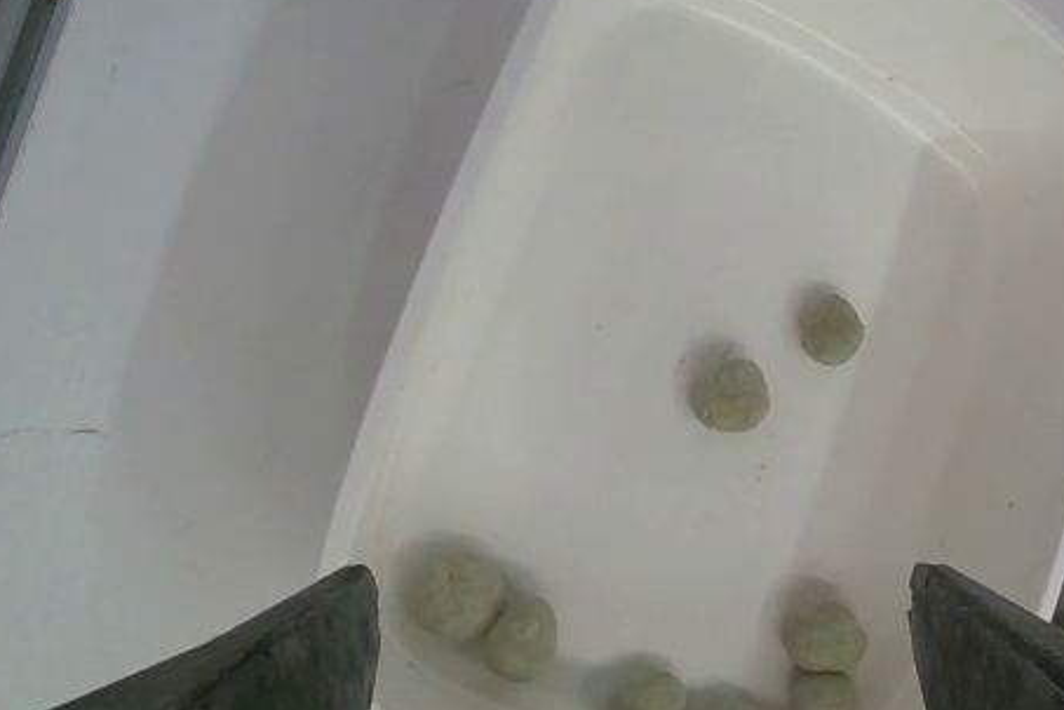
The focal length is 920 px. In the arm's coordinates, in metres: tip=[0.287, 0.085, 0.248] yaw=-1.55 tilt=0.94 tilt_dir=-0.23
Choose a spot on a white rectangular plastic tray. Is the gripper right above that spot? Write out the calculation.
White rectangular plastic tray: at (750, 106)
Where the gripper would land: (465, 537)
Offset right in the picture ≈ 0.127 m
Offset up in the picture ≈ 0.191 m
Picture right, in the arm's axes = (cos(yaw), sin(yaw)) = (cos(-1.55), sin(-1.55)) = (0.021, -1.000)
Picture up, in the arm's axes = (-sin(yaw), cos(yaw)) = (1.000, 0.021)
Move = offset right × picture right + offset up × picture up = 0.127 × (0.021, -1.000) + 0.191 × (1.000, 0.021) = (0.194, -0.123) m
New position = tip + move = (0.287, 0.085) + (0.194, -0.123) = (0.481, -0.038) m
Distance to move = √(0.194² + (-0.123)²) = 0.230 m
Lined up (within 0.02 m)? 0.230 ≥ 0.02, so no
